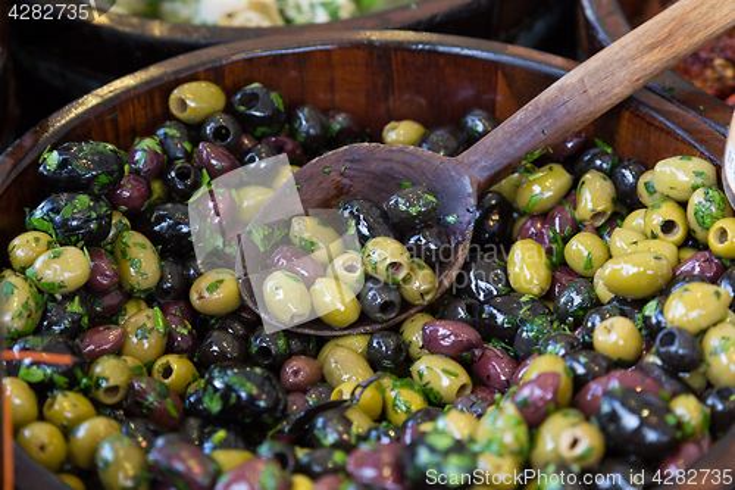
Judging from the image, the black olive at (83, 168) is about 3cm long.
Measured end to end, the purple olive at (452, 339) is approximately 2cm.
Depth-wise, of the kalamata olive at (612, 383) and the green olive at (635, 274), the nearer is the kalamata olive.
